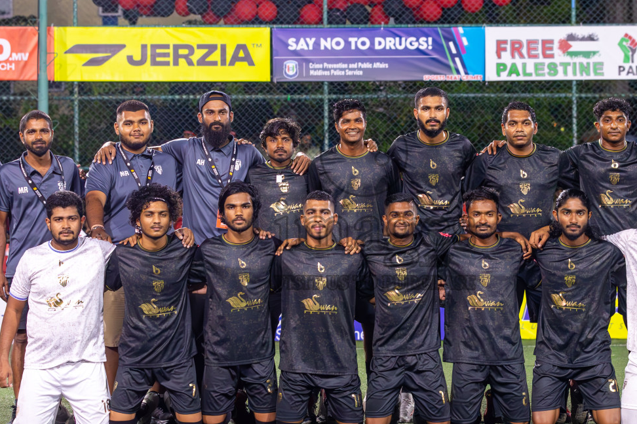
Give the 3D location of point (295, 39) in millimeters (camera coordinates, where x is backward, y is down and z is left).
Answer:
(-11045, -2035, 265)

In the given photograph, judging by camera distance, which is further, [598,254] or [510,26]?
[510,26]

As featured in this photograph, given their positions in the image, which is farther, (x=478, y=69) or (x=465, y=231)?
(x=478, y=69)

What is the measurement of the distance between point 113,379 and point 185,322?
806mm

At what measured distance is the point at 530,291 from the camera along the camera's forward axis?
5.99 m

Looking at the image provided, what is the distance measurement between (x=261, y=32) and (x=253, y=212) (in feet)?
18.4

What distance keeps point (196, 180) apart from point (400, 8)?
283 inches

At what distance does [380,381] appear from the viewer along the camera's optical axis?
5819mm

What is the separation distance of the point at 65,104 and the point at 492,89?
725 centimetres

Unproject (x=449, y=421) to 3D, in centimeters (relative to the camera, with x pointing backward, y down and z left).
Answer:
(-580, 130, -81)

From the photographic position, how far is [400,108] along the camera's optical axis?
12.5 m

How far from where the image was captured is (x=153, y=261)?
587 centimetres

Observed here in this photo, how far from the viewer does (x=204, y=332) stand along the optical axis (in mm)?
6059

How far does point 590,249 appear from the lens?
18.9ft

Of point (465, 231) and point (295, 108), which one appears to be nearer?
point (465, 231)

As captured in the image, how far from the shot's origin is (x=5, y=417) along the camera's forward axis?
661 centimetres

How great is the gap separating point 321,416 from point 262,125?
6.95m

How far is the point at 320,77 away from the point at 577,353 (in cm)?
611

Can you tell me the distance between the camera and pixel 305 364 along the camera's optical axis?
5820mm

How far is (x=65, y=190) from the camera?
6.33 metres

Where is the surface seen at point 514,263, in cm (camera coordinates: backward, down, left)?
(-578, 32, -122)
